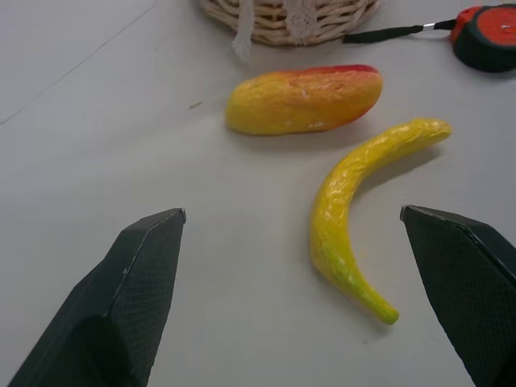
If you convert top-origin pixel y to y-up coordinates using y' = height - y, which has the smaller y', the orange-and-black tape measure or the curved banana?
the curved banana
From the camera's spot, on which side of the orange-and-black tape measure should I tell someone to look for the mango, right or left?
left
Pulled directly away from the camera, would the curved banana lead the way ahead of the orange-and-black tape measure?
no
Sorting by position in the frame with the highest in the image listed first, which of the mango or the curved banana comes first?
the mango
Which horizontal direction in the image must a gripper holding the orange-and-black tape measure go to deliver it to the mango, left or right?
left
Once the picture is rotated 180 degrees, which would have the larger top-origin y pixel value, the mango or the orange-and-black tape measure?
the orange-and-black tape measure
